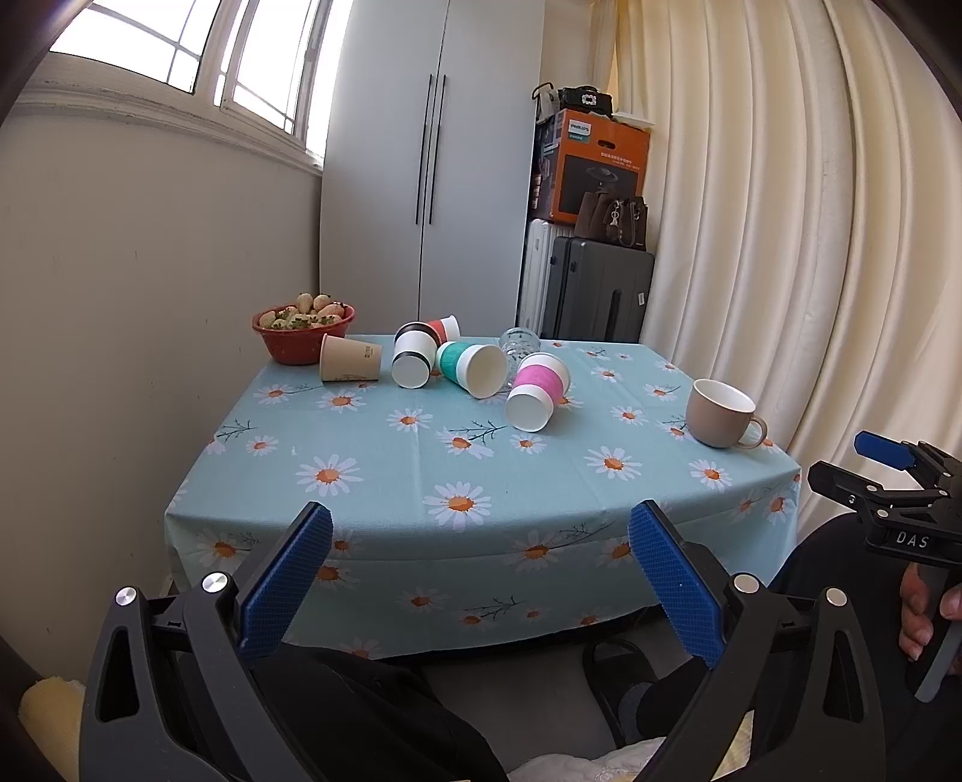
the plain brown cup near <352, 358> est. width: 60 millimetres
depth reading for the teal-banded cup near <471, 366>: 482 millimetres
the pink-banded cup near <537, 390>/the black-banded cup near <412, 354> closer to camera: the pink-banded cup
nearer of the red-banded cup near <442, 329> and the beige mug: the beige mug
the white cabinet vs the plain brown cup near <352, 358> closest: the plain brown cup
